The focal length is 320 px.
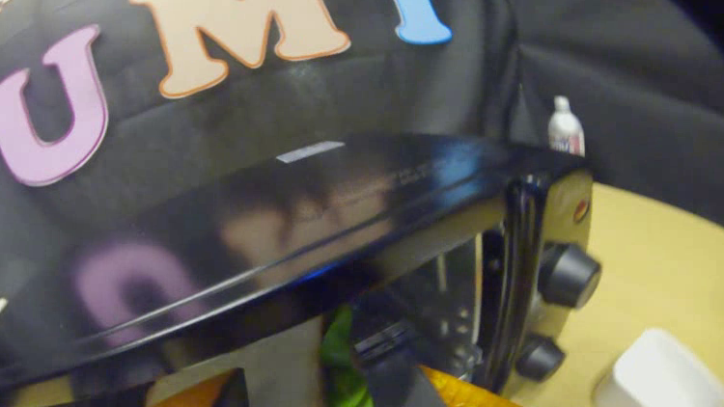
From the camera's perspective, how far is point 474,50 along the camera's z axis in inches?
26.78

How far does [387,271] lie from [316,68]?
565 millimetres

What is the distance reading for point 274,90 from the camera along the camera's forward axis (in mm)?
525

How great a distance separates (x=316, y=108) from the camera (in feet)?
1.873

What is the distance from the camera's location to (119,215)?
453 millimetres

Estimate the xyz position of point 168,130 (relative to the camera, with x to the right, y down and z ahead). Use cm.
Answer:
(-32.5, -15.9, 46.2)

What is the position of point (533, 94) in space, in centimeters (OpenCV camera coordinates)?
(54.4, -41.7, 84.2)

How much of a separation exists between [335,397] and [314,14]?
658 mm

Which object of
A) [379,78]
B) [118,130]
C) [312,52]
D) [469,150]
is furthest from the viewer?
[379,78]

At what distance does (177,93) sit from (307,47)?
251 millimetres

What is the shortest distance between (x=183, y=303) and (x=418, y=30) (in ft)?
2.448

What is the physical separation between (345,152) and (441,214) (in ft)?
0.439

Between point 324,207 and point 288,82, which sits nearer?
point 324,207

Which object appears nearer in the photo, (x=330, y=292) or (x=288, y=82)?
(x=330, y=292)

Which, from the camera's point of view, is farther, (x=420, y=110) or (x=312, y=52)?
(x=420, y=110)

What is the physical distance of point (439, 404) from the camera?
9.1 cm

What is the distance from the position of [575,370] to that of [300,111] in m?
0.593

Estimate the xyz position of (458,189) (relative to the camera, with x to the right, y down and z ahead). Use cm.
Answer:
(3.3, -0.6, 10.4)

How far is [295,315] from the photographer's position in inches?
2.92

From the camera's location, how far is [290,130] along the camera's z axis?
1.842ft

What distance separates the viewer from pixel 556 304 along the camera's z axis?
0.404 feet

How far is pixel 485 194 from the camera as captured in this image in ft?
0.327

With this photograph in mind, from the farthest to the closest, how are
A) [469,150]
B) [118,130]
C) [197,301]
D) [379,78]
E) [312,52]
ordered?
[379,78]
[312,52]
[118,130]
[469,150]
[197,301]
